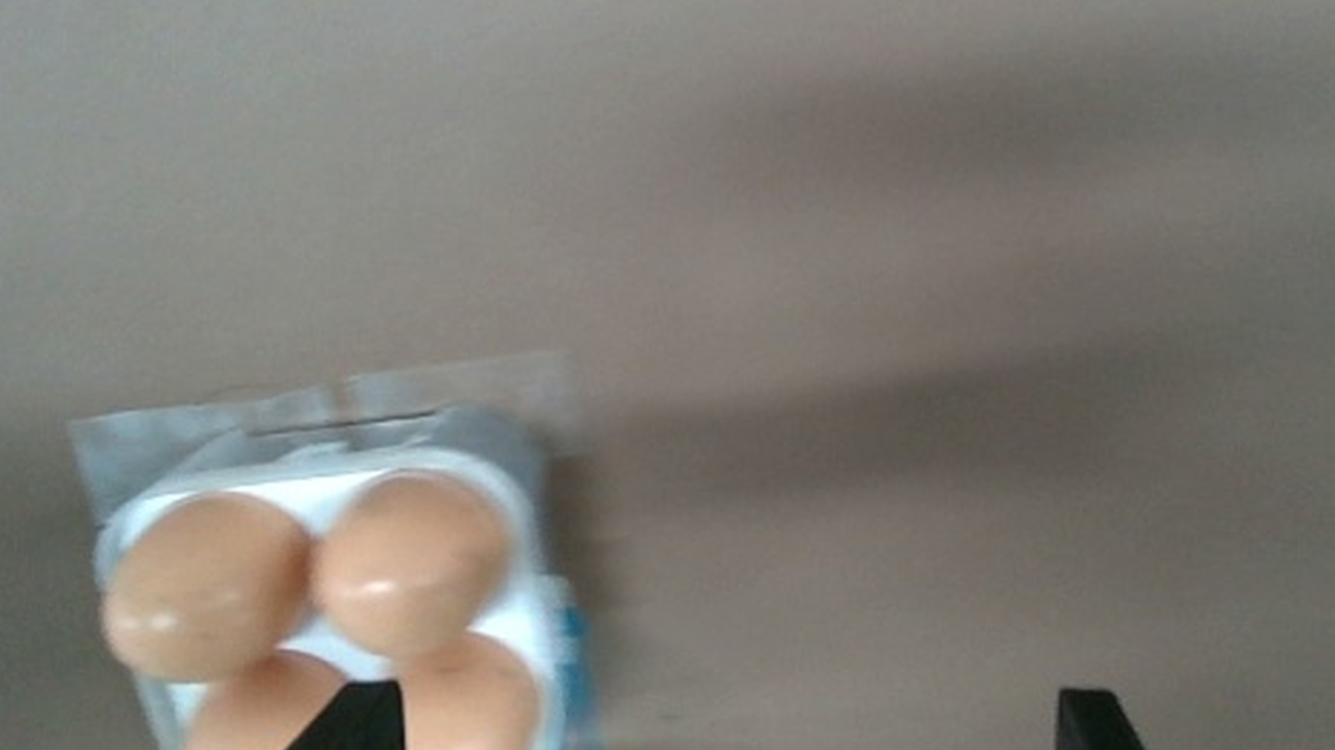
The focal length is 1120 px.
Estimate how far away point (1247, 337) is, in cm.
29.6
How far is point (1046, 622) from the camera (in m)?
0.320
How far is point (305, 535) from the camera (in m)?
0.270
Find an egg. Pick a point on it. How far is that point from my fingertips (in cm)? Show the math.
Where the fingertips would meet: pixel (741, 714), depth ≈ 16.4 cm
Egg: pixel (211, 590), depth ≈ 25.2 cm
Forward = object depth − fingertip depth = 25.2 − 16.4 = 8.8 cm
Right of the fingertips ≈ -12.7 cm
Down from the fingertips ≈ 0.4 cm
Distance = √(forward² + right² + down²) = √(8.8² + (-12.7)² + 0.4²) = 15.5 cm
